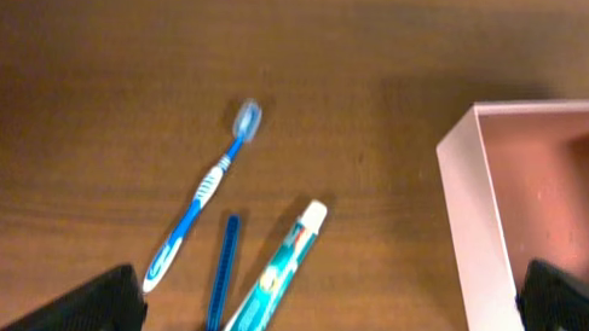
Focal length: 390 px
How much up-down offset separates the toothpaste tube from the TCP's approach line in the tool frame (inches)?
Answer: 7.7 down
would 3 in of forward travel leave the gripper short of the toothpaste tube
Answer: Yes
Should the jaws be shifted right to match up with the toothpaste tube?
Answer: No
Quick check: fingertips to the toothbrush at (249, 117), along the approach axis, how far (inches)?
Answer: 10.8
is the toothbrush on the gripper's right side
Answer: No
